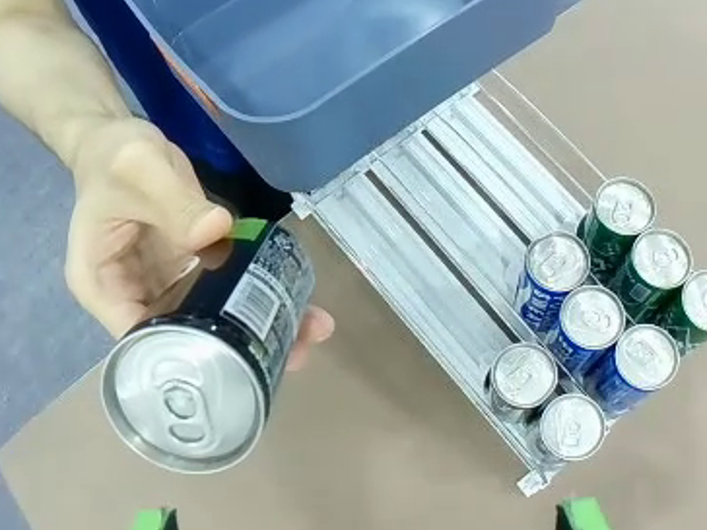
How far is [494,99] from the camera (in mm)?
750

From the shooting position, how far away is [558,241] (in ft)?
1.78

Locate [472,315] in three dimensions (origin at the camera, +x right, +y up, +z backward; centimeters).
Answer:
(11.6, -4.8, -66.9)

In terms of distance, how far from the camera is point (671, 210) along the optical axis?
2.239ft

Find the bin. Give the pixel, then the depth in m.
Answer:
(327, 24), 0.526 m

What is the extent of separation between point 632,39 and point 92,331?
56.38 inches

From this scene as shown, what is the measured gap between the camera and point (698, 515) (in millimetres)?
581

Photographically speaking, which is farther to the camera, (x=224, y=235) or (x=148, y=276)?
(x=148, y=276)

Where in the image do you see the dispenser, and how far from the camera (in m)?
[426, 191], 0.718 m

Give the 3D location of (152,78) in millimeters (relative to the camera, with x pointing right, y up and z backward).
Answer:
(-215, 200, -711)

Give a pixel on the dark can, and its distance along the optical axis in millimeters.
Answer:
(201,371), 203 millimeters

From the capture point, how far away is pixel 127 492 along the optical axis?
0.66 m

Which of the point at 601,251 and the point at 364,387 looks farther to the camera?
the point at 364,387

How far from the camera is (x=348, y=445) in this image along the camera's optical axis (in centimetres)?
65.1

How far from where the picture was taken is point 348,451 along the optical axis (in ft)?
2.13

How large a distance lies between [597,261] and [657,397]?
15.3 centimetres

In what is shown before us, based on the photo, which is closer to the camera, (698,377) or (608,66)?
(698,377)

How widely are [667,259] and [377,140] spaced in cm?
25.8

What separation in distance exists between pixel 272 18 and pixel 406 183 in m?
0.26

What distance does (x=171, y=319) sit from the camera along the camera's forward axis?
203 millimetres
